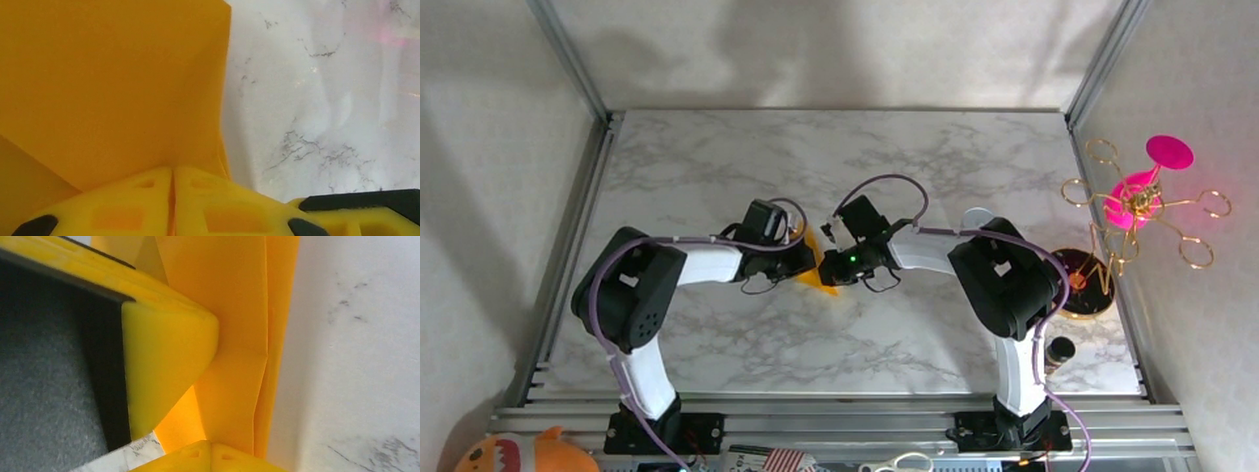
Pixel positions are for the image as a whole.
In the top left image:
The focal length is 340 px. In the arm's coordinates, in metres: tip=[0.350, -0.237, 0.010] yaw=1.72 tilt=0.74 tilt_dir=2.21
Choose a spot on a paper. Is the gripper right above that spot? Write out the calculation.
Paper: pixel (68, 28)
Going straight down, the gripper lands at: (172, 182)
Offset right in the picture ≈ -0.029 m
Offset up in the picture ≈ 0.045 m
Picture right, in the arm's axes = (cos(yaw), sin(yaw)) = (cos(1.72), sin(1.72)) = (-0.149, 0.989)
Picture up, in the arm's axes = (-sin(yaw), cos(yaw)) = (-0.989, -0.149)
Move = offset right × picture right + offset up × picture up = -0.029 × (-0.149, 0.989) + 0.045 × (-0.989, -0.149) = (-0.040, -0.035) m
Target = tip + move = (0.350, -0.237) + (-0.040, -0.035) = (0.310, -0.272) m
Distance to move = √((-0.040)² + (-0.035)²) = 0.053 m
Lined up (within 0.02 m)? 0.053 ≥ 0.02, so no
